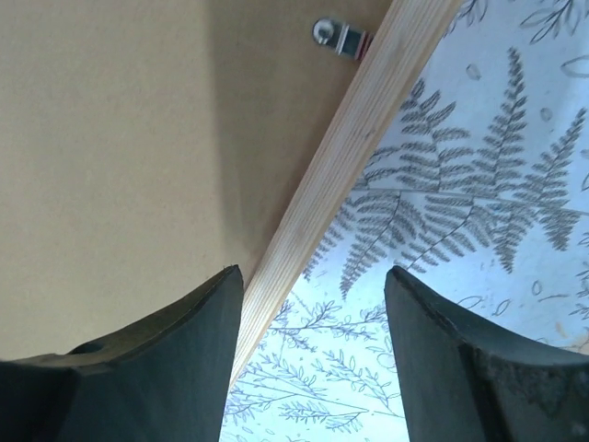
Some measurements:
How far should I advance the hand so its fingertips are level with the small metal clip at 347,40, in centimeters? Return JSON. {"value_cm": 3.6}
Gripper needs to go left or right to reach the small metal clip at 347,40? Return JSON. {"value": "right"}
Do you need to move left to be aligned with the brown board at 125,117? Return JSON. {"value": true}
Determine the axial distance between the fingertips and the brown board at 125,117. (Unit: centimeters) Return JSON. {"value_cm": 3.8}
